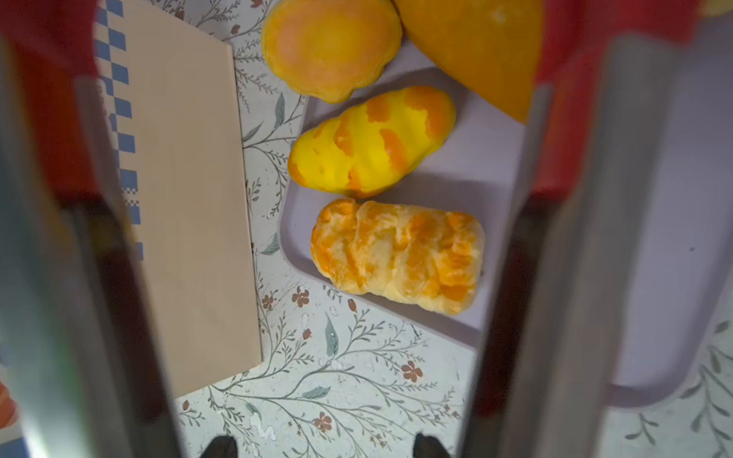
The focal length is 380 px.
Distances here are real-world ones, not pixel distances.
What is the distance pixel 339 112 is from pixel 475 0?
0.127 metres

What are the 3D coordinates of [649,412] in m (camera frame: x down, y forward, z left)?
(0.094, 0.223, -0.152)

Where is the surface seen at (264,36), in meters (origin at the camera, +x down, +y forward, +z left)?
(-0.122, 0.257, 0.070)

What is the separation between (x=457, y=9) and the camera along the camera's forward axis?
0.210m

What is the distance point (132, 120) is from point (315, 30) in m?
0.134

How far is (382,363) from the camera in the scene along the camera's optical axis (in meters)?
0.285

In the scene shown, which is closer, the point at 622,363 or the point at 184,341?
the point at 622,363

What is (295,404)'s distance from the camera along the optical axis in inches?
12.39

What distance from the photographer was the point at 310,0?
0.799ft

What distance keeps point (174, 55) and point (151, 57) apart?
0.068 feet

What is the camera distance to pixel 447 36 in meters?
0.220

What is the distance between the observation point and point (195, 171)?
11.26 inches

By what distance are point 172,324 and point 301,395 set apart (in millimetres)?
121

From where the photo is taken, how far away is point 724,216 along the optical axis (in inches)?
8.35

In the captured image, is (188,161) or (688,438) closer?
(688,438)

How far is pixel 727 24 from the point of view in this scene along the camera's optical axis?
0.215 meters

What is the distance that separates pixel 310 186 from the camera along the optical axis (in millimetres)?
287

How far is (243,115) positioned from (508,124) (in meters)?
0.227

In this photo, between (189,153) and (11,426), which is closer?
(11,426)

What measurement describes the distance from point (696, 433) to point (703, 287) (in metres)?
0.071

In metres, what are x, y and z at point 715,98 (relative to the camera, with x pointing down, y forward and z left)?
(-0.061, 0.215, -0.175)

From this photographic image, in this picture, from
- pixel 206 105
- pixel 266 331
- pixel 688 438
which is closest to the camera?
pixel 688 438

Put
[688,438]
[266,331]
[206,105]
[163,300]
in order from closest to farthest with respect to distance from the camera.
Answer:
[688,438], [163,300], [206,105], [266,331]
